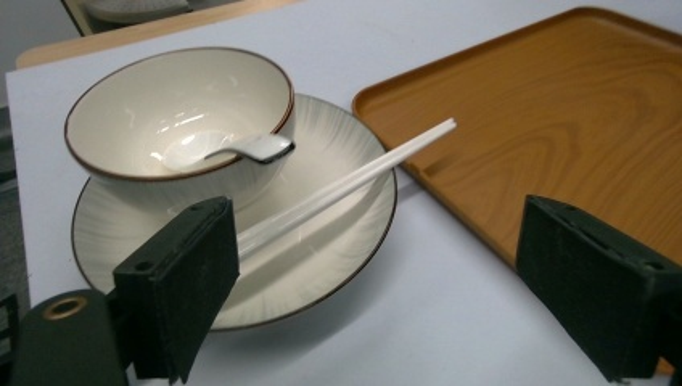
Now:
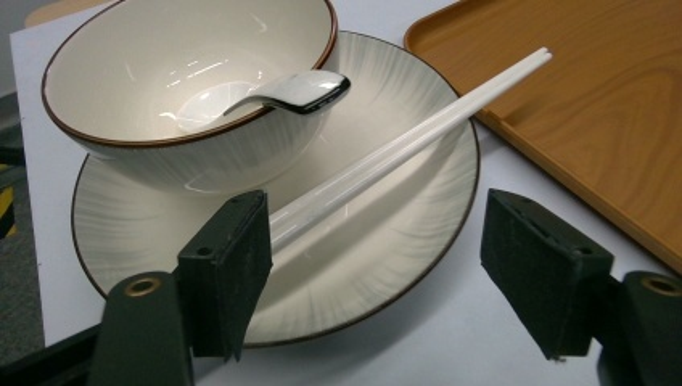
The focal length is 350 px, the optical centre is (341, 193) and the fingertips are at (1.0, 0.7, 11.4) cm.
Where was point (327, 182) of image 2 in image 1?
[282, 211]
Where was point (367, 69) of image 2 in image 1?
[320, 126]
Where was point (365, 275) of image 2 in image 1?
[308, 284]
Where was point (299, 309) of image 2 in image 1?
[255, 307]
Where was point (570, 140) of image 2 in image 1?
[471, 188]
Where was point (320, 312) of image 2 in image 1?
[271, 309]
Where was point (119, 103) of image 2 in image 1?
[119, 144]
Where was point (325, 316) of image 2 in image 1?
[274, 311]
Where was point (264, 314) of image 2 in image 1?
[227, 312]
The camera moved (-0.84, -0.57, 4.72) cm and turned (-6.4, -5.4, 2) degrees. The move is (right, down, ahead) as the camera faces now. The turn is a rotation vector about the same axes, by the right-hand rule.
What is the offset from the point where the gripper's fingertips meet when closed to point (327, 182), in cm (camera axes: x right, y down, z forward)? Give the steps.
In image 1: (282, 211)
Lens distortion: small
With the camera's turn undone = (282, 211) rotated by (6.4, 5.4, -2) degrees = (315, 173)
Disparity in x = 315 − 327 = -12 px
Pixels from centre = 315 − 341 = -26 px
Depth = (focal length × move right − pixels from centre × move ahead) / disparity = (350 × (-0.84) − (-26) × 4.72) / (-12) = (-294 − (-122.72)) / (-12) = -171.28 / (-12) = 14.3 cm
Right of the camera = (x − centre x) × depth / focal length = (327 − 341) × 14.3 / 350 = -0.6 cm
Down from the camera = (y − centre y) × depth / focal length = (182 − 193) × 14.3 / 350 = -0.4 cm
From the fingertips = (right, down, depth) − fingertips = (-0.6, -0.4, 14.3) − (1.0, 0.7, 11.4) = (-1.6, -1.1, 2.9) cm
If I closed now, would that point be between the fingertips? no
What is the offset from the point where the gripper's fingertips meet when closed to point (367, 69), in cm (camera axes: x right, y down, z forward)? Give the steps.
In image 1: (320, 126)
Lens distortion: small
With the camera's turn undone = (320, 126) rotated by (6.4, 5.4, -2) degrees = (350, 85)
Disparity in x = 350 − 367 = -17 px
Pixels from centre = 350 − 341 = 9 px
Depth = (focal length × move right − pixels from centre × move ahead) / disparity = (350 × (-0.84) − 9 × 4.72) / (-17) = (-294 − 42.48) / (-17) = -336.48 / (-17) = 19.8 cm
Right of the camera = (x − centre x) × depth / focal length = (367 − 341) × 19.8 / 350 = 1.5 cm
Down from the camera = (y − centre y) × depth / focal length = (69 − 193) × 19.8 / 350 = -7.0 cm
From the fingertips = (right, down, depth) − fingertips = (1.5, -7.0, 19.8) − (1.0, 0.7, 11.4) = (0.5, -7.7, 8.4) cm
If I closed now, would that point be between the fingertips? no
